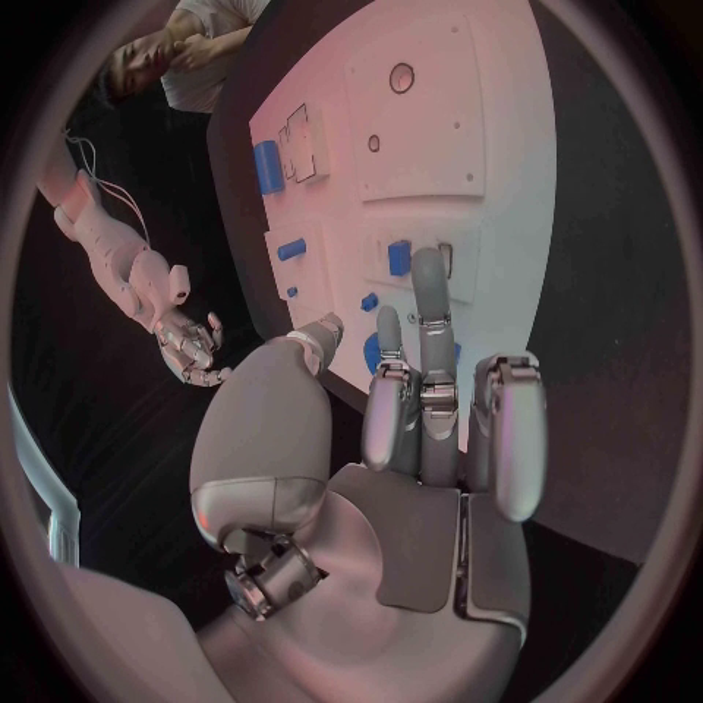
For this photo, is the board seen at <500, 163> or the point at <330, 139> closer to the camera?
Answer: Pretty sure it's the board seen at <500, 163>.
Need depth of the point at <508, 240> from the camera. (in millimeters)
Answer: About 109 millimeters from the camera.
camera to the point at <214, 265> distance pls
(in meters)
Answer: About 0.765 meters.
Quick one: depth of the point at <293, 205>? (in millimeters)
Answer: It's roughly 237 millimeters from the lens.
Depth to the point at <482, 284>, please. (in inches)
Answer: Somewhere near 5.4 inches.
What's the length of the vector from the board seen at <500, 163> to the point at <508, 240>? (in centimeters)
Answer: ~4.4 centimeters
